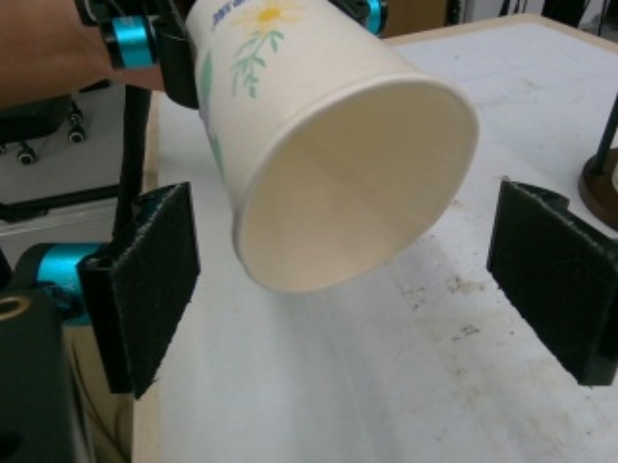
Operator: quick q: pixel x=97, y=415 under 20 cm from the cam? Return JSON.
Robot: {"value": false}
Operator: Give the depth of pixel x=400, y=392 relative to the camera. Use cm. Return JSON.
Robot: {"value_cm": 19.8}
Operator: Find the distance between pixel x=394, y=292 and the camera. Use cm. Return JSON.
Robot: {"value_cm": 24.4}
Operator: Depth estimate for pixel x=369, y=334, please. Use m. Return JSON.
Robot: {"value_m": 0.224}
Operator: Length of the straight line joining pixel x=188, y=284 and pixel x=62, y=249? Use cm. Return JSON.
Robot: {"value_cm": 3.0}
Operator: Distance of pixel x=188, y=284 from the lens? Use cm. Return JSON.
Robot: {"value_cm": 10.5}
